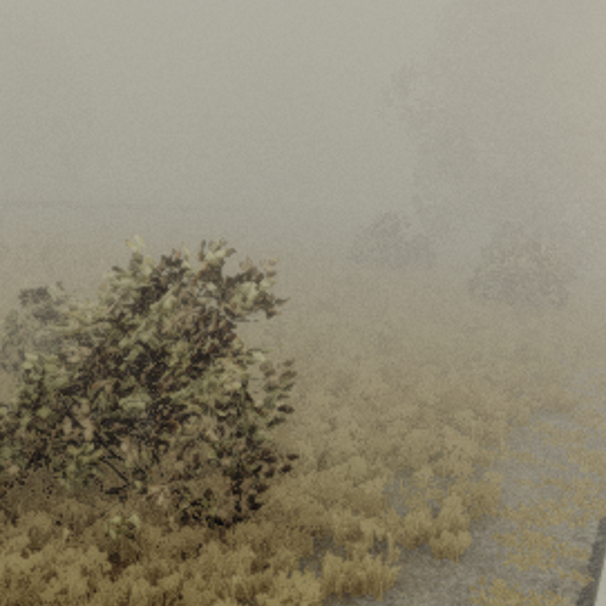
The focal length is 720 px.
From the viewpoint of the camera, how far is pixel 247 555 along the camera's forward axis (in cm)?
823

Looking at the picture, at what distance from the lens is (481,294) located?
32.6 metres

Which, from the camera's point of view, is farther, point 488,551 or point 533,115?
point 533,115

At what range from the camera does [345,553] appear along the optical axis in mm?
9008

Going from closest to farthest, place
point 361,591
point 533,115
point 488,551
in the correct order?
point 361,591 < point 488,551 < point 533,115

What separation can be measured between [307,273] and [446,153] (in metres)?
18.9

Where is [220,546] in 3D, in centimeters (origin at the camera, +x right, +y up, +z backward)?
(-102, -307, -861)

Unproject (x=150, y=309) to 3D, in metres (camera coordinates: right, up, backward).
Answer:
(-1.69, -0.14, -8.28)

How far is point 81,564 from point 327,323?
45.9 ft

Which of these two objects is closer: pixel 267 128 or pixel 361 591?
pixel 361 591

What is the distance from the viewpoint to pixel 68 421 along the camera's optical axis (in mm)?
8984

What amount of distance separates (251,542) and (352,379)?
7.45 meters

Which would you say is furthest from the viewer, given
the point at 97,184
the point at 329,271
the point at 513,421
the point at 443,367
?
the point at 97,184

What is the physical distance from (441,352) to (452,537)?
37.7 ft

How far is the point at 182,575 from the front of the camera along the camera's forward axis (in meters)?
7.91

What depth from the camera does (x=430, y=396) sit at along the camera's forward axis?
15.2m

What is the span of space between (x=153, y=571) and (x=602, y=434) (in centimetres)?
1055

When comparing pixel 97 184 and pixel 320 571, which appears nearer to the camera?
pixel 320 571
